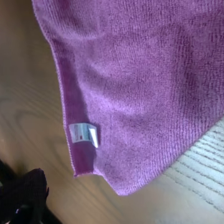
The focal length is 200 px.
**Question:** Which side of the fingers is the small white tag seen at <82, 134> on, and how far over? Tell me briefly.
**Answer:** 6.1 centimeters to the left.

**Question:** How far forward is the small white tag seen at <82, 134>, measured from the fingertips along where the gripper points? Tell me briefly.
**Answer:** Something like 10.6 centimeters.

